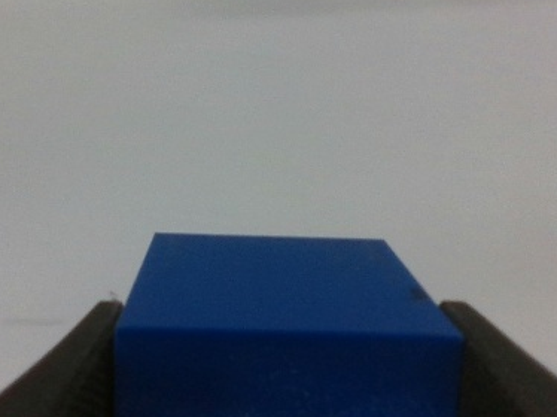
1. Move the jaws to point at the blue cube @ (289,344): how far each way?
2 mm to the right / 4 mm up.
